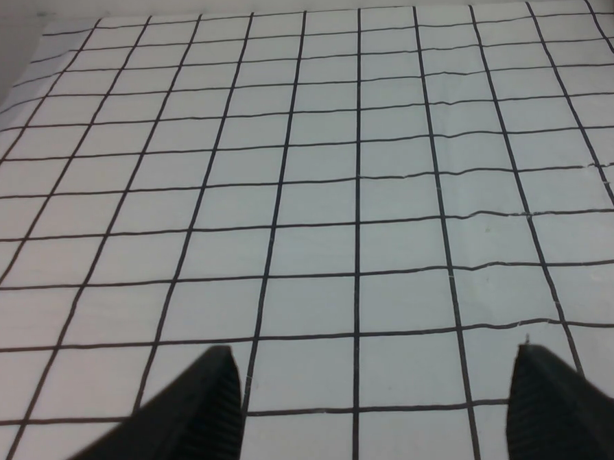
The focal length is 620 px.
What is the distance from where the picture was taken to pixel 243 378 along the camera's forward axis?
0.281 metres

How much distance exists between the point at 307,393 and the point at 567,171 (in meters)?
0.206

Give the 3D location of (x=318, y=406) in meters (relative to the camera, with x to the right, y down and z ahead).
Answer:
(0.005, 0.075, 0.264)

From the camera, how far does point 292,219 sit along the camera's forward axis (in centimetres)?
35.7

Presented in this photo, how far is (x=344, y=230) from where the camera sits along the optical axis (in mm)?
345

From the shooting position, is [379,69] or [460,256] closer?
[460,256]

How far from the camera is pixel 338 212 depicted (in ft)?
1.168

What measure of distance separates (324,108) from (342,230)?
0.131 meters

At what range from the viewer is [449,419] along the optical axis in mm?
251

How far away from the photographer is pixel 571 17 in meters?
0.500

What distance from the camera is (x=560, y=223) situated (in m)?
0.327

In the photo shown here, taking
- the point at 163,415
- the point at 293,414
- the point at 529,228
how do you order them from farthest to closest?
the point at 529,228
the point at 293,414
the point at 163,415

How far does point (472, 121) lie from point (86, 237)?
251 mm

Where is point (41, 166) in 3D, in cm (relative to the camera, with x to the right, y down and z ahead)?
(-17.4, -4.2, 42.7)

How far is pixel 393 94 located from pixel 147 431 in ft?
1.279

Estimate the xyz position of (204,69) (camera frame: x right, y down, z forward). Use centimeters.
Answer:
(-8.1, -12.8, 50.3)

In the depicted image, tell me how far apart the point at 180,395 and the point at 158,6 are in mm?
554

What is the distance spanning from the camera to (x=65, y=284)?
0.340 metres

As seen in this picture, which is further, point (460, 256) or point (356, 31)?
point (356, 31)

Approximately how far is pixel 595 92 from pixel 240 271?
0.276 m

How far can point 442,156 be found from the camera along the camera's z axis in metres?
0.384

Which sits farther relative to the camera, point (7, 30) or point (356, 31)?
point (7, 30)

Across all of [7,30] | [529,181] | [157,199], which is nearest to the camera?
[529,181]
